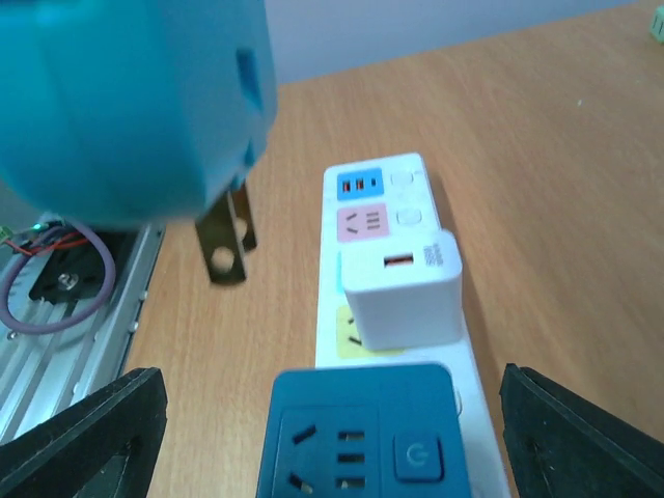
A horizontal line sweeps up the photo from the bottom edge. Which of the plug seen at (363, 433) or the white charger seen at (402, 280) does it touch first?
The plug

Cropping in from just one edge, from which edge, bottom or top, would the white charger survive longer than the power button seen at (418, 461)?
Bottom

